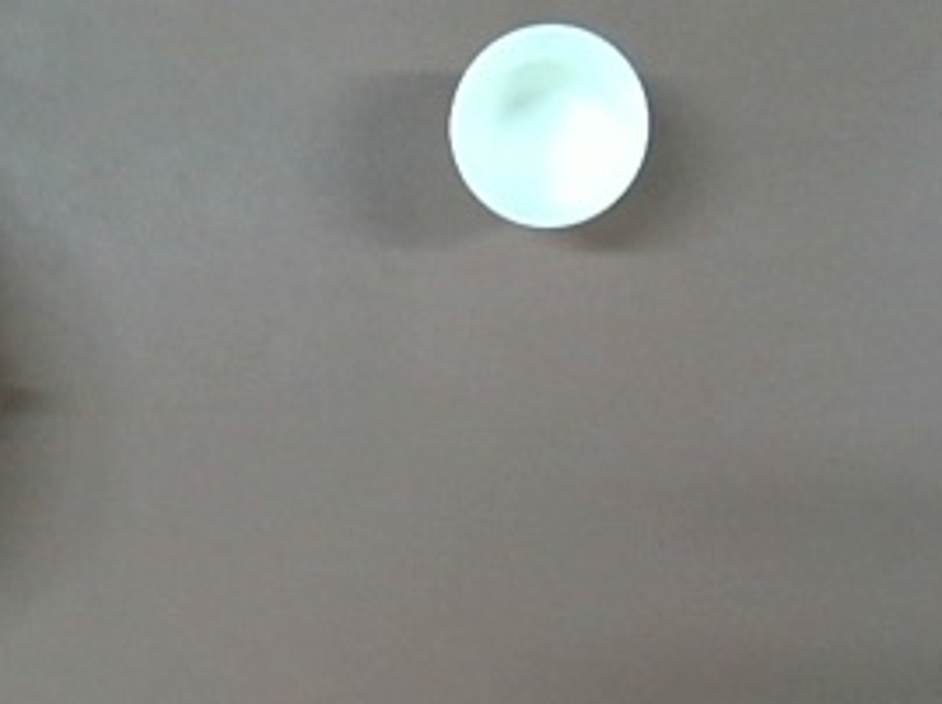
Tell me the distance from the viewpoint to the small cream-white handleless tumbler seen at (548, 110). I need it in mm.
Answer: 546 mm
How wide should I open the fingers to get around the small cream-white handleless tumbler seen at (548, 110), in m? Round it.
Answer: 0.08 m
